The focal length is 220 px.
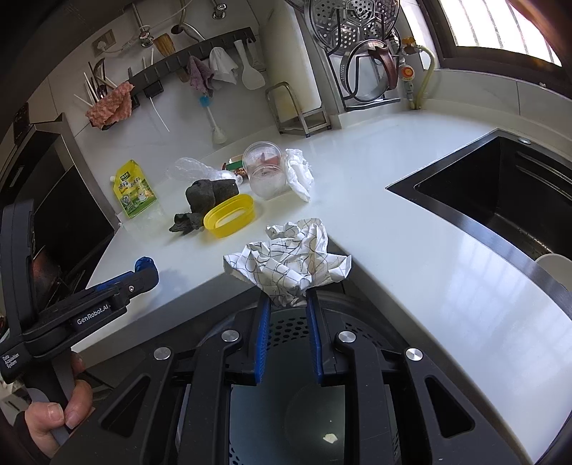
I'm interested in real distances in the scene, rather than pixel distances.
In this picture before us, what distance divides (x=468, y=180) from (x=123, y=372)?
2.056ft

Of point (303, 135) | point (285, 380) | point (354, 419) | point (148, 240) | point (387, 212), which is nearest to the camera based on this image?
point (354, 419)

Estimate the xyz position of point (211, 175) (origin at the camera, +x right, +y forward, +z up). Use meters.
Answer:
(-0.125, 0.334, 0.113)

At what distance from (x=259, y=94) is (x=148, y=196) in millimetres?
511

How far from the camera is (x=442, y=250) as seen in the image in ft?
0.462

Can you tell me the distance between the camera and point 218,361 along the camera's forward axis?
0.063 metres

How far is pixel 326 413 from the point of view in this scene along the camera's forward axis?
1.042 ft

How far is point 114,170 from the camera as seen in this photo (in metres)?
0.556

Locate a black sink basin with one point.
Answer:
(501, 200)

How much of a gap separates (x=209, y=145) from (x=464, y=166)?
71.1 cm

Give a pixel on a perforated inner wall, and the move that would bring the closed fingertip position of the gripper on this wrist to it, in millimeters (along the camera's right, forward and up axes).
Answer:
[286, 325], offset (-3, 144, -69)

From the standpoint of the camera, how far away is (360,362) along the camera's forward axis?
2.43 inches

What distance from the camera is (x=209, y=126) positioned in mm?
623

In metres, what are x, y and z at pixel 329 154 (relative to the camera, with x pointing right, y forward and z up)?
(0.077, 0.378, 0.165)

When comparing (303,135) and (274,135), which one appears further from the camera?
(274,135)

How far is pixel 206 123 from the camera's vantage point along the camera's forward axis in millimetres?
613

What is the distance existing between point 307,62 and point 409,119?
0.294m

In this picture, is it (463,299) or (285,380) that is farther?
(285,380)

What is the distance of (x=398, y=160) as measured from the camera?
0.277 metres
